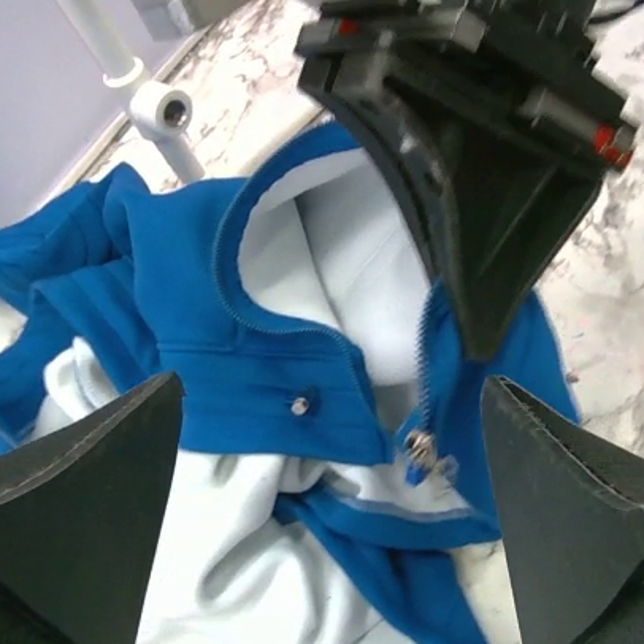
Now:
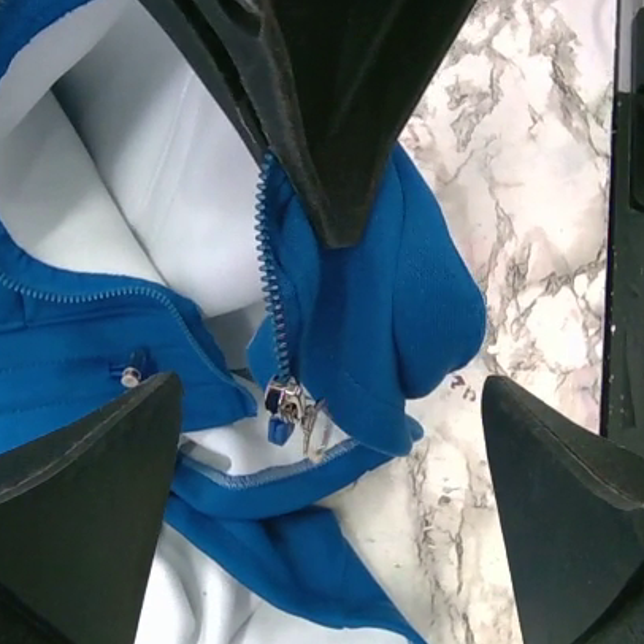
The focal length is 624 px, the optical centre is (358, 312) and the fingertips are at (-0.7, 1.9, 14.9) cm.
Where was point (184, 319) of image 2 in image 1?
[354, 364]
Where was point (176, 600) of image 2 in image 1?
[305, 597]
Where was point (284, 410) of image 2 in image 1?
[418, 455]
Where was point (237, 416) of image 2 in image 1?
[377, 459]
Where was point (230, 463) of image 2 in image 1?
[360, 490]
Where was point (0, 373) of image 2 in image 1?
[208, 383]
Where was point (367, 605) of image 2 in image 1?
[467, 643]
